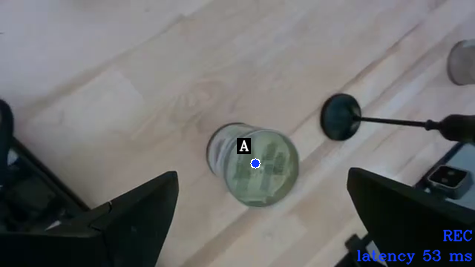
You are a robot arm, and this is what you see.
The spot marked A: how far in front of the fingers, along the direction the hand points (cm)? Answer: 9.9
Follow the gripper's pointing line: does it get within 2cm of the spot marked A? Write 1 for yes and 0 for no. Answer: 0
